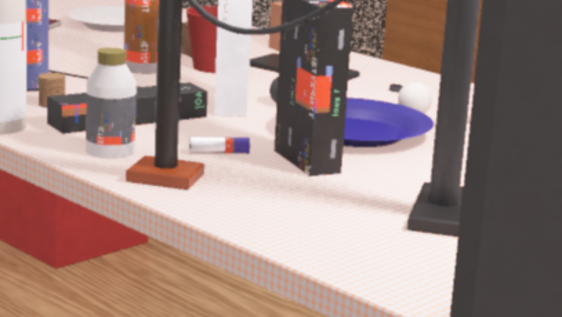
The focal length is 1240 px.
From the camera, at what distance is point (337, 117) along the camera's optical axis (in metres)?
1.288

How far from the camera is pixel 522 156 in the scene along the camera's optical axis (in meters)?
0.908

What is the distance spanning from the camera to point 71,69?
1.681m

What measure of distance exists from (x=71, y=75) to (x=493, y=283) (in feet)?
2.840

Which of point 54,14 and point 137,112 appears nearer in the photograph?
point 137,112

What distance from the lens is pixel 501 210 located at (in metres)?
0.906

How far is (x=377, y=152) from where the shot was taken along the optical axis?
1.394 m

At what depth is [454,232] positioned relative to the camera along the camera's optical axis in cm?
114.7

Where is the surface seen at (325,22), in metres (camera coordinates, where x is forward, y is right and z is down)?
(1.248, 0.045, -0.137)

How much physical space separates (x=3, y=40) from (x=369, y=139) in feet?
1.356

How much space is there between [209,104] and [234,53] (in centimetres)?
10.0

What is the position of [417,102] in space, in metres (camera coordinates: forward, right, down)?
(1.522, 0.168, -0.069)

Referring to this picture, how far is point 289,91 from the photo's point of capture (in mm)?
1325

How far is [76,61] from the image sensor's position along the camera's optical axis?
1.728 meters

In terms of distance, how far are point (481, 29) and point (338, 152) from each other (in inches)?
17.89
